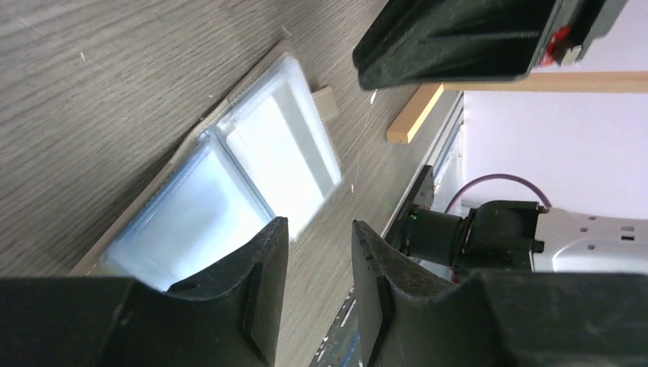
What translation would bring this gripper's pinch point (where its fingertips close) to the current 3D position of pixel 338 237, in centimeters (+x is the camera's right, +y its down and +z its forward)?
(1.5, 2.7, 13.6)

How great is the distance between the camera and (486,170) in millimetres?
675

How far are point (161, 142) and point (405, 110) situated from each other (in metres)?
0.275

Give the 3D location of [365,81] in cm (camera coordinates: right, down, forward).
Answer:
(2.1, -5.2, 16.5)

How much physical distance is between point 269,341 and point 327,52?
0.190 m

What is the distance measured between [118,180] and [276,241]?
67 millimetres

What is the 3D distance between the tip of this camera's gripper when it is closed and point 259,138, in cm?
5.5

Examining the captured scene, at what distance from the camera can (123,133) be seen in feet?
0.410

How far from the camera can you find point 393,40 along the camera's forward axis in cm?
15.0

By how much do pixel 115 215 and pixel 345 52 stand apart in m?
0.189

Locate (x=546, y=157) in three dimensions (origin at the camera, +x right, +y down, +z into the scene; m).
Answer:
(0.401, -0.050, 0.589)

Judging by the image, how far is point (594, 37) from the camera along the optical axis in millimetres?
138

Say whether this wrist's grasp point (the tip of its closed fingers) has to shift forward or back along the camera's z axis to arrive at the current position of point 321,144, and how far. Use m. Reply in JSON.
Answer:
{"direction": "forward", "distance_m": 0.062}

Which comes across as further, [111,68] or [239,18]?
[239,18]

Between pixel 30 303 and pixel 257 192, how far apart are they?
14.4 cm

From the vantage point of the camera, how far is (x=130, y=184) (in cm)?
13.1

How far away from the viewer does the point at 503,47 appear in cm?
15.6

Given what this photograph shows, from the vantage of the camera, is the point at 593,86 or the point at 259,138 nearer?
the point at 259,138

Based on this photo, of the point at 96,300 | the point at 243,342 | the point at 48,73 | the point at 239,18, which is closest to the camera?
the point at 96,300

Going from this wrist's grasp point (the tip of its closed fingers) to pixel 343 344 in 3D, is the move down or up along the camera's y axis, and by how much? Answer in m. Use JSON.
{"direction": "down", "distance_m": 0.141}

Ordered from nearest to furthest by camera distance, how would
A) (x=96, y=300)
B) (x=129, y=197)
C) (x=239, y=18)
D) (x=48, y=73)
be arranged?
(x=96, y=300) → (x=48, y=73) → (x=129, y=197) → (x=239, y=18)

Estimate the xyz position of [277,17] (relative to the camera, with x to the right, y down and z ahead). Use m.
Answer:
(-0.026, -0.093, 0.182)

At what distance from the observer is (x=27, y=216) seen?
10.5cm

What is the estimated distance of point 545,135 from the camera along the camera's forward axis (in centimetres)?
56.4

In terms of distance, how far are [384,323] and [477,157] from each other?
2.207 feet

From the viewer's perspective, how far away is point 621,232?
0.289m

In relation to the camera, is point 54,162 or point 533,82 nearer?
point 54,162
